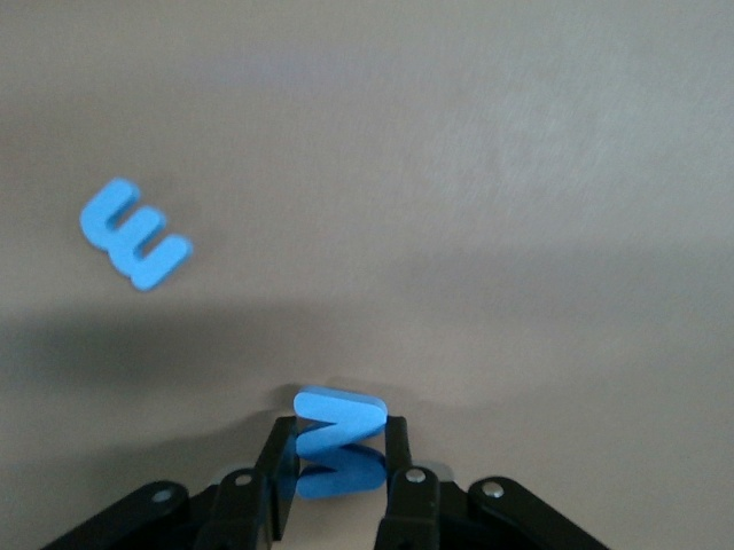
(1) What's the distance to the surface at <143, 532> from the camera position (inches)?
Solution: 3.8 inches or so.
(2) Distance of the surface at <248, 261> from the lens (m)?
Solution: About 0.169 metres from the camera.
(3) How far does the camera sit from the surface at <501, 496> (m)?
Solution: It's about 0.104 metres away.
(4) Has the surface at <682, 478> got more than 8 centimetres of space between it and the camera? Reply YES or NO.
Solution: YES.
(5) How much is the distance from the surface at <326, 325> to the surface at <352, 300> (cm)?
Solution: Approximately 1.4 centimetres.
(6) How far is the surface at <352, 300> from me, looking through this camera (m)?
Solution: 0.172 metres.
